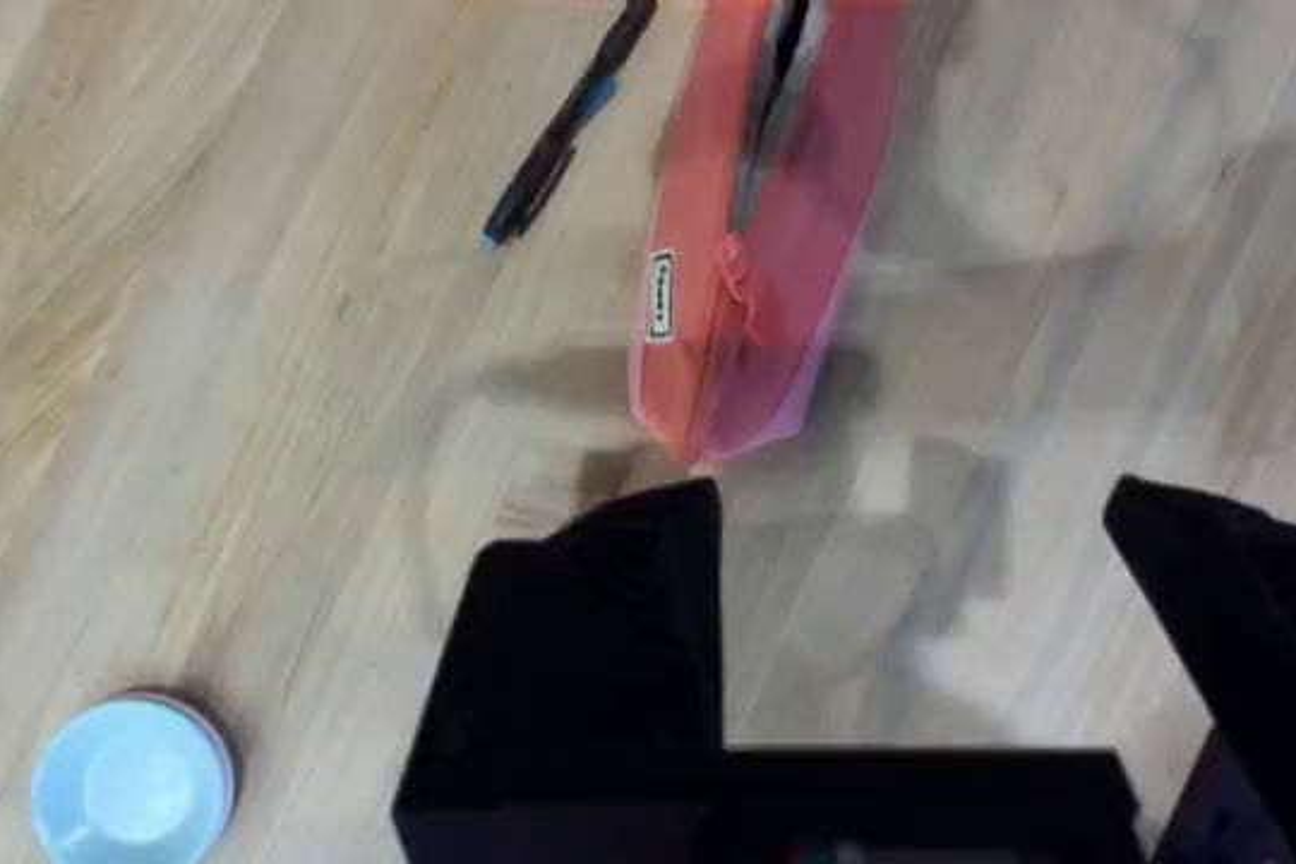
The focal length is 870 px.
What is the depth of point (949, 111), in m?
0.40
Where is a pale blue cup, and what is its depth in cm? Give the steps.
Position in the image: (130, 781)
Edge pixels: (32, 777), (236, 777)
Size in the image = 236 - 32 = 204 px
Actual size ≈ 8.2 cm
Distance = focal length · actual size / size in the image = 870 · 8.2 / 204 = 35.0 cm
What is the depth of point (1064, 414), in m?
0.40
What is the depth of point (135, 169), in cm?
38.3
